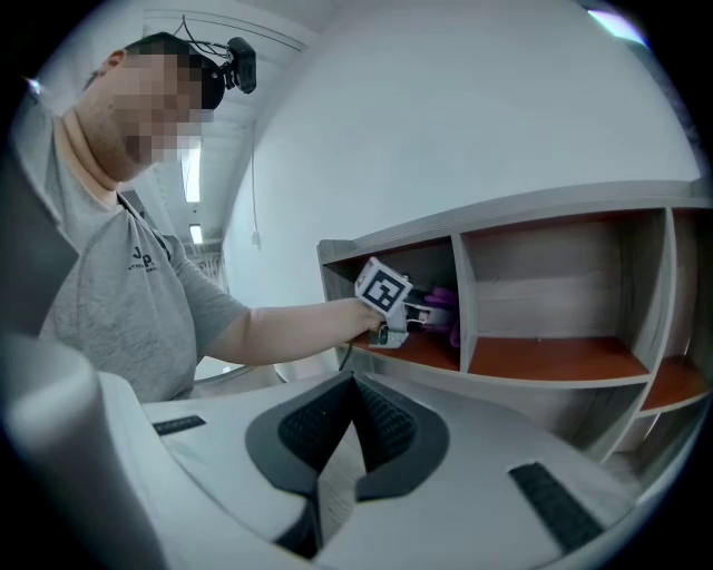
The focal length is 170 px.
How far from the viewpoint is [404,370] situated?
0.436m

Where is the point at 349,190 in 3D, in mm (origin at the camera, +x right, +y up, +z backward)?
(-25, 293, -496)

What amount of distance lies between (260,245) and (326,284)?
1056mm

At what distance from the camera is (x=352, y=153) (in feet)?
1.506

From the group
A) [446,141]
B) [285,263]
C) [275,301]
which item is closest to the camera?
[446,141]

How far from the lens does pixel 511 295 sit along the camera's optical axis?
0.808ft

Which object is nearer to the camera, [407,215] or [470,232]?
[470,232]

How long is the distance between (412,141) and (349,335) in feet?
1.536

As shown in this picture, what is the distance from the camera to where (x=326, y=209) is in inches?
22.95

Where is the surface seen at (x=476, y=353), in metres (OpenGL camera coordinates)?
(0.207, -0.123, -0.245)

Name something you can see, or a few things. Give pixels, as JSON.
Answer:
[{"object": "upright divider", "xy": [458, 297]}]

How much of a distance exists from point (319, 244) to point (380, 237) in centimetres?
15.8

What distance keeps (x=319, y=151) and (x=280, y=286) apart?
2.526 ft

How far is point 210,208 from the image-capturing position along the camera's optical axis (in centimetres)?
228.1

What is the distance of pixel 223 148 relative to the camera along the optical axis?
1257 mm

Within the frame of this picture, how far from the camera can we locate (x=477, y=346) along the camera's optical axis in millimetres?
262

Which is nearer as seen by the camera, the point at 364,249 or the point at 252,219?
the point at 364,249

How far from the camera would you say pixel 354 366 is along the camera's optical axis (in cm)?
45.9
